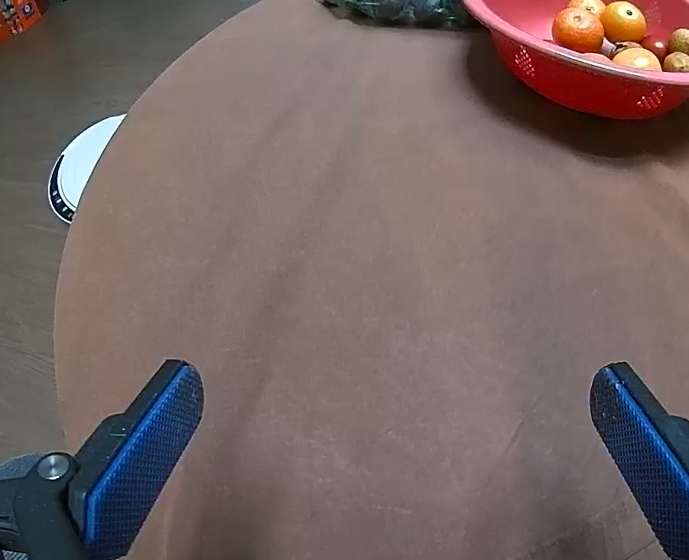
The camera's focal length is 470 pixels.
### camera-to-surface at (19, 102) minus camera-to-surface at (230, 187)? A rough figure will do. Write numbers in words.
One hundred nineteen centimetres.

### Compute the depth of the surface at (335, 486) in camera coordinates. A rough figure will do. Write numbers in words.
Seventeen centimetres.

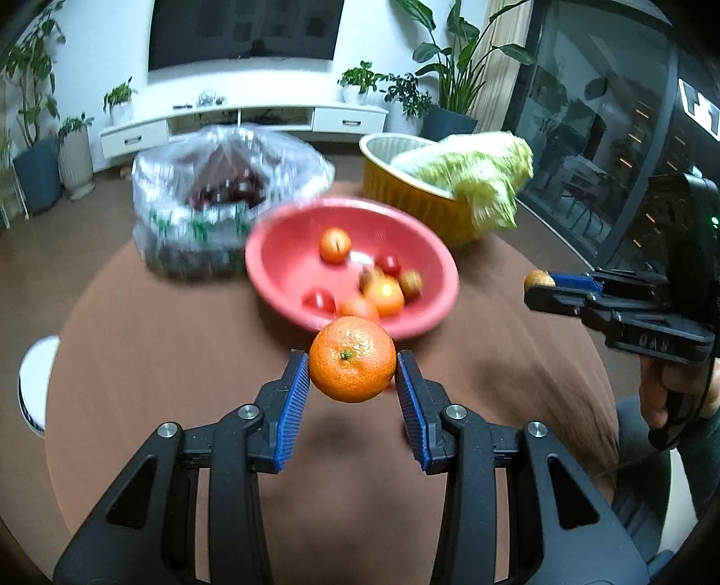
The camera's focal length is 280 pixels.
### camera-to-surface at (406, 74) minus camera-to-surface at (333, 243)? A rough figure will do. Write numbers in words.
One hundred twenty-eight centimetres.

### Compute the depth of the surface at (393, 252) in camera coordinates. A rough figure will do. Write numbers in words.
Thirty-two centimetres.

